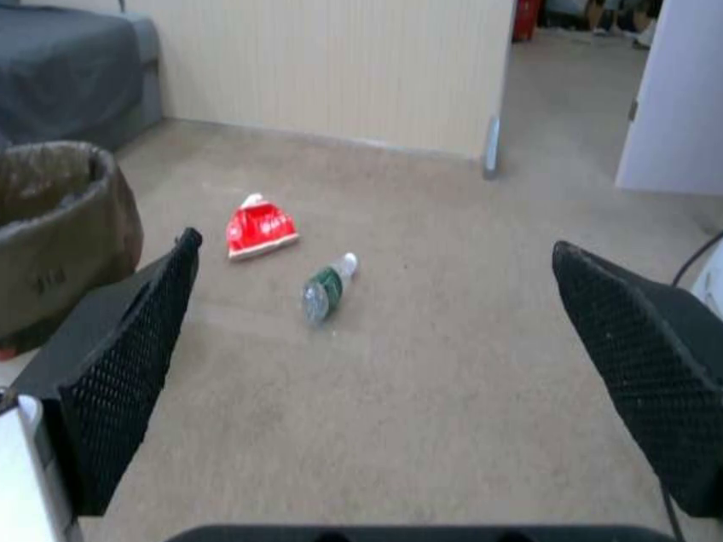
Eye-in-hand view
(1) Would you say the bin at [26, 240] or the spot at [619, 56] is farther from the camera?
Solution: The spot at [619, 56].
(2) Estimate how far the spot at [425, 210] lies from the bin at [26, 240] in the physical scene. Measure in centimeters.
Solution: ~87 cm.
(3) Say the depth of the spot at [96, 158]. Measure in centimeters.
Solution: ~61 cm.
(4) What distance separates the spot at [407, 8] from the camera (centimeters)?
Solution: ~129 cm.
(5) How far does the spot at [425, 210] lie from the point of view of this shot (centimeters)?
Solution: ~112 cm.
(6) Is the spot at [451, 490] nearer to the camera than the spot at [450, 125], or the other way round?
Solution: The spot at [451, 490].
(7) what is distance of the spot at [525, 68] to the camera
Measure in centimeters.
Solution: ~249 cm.
